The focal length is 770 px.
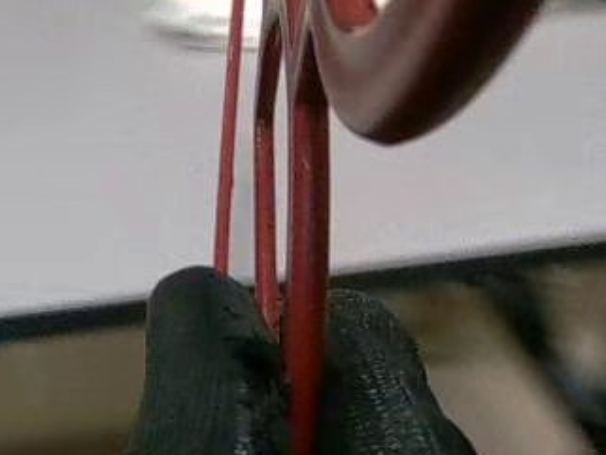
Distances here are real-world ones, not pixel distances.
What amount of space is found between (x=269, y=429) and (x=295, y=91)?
0.032 meters

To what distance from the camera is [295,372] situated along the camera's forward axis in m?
0.071

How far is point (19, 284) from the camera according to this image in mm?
323

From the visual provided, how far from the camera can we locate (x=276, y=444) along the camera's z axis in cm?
6.1

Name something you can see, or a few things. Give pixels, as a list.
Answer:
- red hanger (301,140)

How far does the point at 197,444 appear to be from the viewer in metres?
0.059

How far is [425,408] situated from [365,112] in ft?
0.086

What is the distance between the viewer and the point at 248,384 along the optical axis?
0.065m

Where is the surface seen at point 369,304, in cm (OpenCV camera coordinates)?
(0.7, 0.8, 8.2)

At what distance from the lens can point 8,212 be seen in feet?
1.208

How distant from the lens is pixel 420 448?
0.207 ft

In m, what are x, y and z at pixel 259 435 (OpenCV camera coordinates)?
(-0.004, 0.017, 0.060)

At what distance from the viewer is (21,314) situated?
0.308 m
